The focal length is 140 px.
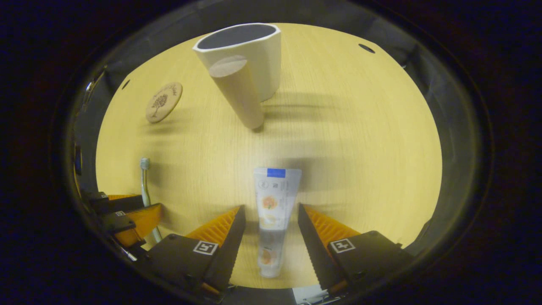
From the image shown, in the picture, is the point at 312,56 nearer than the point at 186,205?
No

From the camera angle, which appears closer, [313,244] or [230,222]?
[313,244]

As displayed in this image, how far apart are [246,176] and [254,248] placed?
10.6 centimetres

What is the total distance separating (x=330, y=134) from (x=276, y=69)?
0.102 m

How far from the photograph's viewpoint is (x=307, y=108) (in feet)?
0.503

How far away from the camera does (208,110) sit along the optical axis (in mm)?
156

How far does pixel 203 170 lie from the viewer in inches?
5.70

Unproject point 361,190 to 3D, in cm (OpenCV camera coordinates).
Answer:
(11.1, 4.9, 13.6)

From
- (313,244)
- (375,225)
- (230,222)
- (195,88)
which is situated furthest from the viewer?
(195,88)

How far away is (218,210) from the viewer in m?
0.138

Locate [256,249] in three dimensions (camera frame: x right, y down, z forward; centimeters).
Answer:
(-1.9, 13.1, 13.0)

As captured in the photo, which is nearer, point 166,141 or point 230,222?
point 230,222

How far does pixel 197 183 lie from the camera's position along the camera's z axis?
0.468ft

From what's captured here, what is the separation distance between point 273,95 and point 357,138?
0.124 meters

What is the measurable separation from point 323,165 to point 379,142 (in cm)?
9.9

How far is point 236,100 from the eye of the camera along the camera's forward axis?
0.268ft

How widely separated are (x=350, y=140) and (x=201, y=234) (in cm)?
18.8

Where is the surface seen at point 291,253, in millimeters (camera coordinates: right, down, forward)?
(26, 141, 128)

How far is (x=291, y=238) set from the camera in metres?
0.131

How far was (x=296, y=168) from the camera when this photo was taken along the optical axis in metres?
0.142

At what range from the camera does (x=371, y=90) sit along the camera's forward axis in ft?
0.517

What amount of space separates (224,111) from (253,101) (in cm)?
8.1

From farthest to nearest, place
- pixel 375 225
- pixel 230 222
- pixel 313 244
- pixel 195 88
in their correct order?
pixel 195 88
pixel 375 225
pixel 230 222
pixel 313 244
